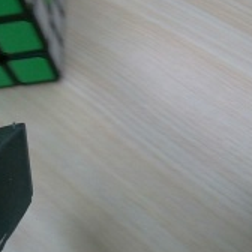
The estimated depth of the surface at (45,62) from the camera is 13.5 centimeters.
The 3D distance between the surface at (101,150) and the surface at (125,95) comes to 2.7 centimeters.
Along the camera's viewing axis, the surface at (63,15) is 16.6 centimeters out.
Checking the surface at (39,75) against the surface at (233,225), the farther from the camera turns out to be the surface at (39,75).
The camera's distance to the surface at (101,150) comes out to 13.1 centimeters.
